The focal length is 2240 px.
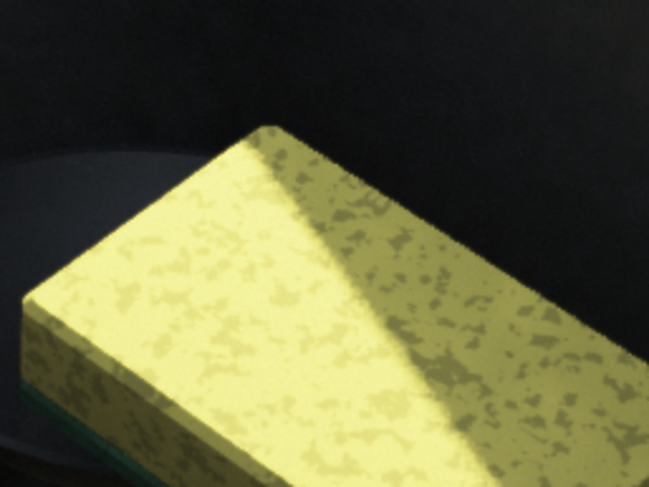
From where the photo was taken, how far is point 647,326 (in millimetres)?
495

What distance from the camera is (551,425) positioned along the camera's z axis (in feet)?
1.34

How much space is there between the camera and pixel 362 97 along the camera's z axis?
55.3 centimetres

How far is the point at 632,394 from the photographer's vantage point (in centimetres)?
41.7
